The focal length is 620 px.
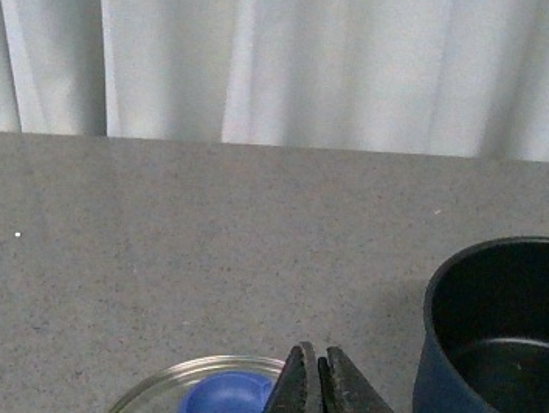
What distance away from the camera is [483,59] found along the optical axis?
0.624 m

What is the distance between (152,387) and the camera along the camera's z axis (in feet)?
1.229

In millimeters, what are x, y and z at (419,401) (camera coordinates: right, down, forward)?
(82, 110, 347)

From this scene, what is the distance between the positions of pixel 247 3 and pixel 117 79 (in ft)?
0.523

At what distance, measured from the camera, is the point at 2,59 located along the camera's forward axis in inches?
25.76

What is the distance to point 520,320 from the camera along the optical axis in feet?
1.360

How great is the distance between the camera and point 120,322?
1.421 feet

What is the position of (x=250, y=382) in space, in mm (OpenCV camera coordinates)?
(-13, 92, 319)

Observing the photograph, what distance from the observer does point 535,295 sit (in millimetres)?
402

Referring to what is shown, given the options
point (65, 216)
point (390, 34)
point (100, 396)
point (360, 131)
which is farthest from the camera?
point (360, 131)

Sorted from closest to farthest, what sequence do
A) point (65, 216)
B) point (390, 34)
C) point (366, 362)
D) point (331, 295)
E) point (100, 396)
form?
point (100, 396) → point (366, 362) → point (331, 295) → point (65, 216) → point (390, 34)

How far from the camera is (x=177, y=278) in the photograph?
0.479 meters

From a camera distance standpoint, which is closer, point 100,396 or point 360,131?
point 100,396

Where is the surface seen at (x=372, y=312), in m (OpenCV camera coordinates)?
(0.072, 0.078, 0.451)

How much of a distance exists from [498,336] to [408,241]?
0.134 metres

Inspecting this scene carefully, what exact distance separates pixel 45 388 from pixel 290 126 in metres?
0.404

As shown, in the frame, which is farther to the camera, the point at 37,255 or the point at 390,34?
the point at 390,34

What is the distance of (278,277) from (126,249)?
13.0 centimetres

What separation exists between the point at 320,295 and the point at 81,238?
21.1 cm

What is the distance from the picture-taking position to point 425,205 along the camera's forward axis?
23.24 inches

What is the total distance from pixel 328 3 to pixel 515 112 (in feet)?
0.773

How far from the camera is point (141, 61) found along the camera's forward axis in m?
0.639

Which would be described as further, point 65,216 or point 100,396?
point 65,216
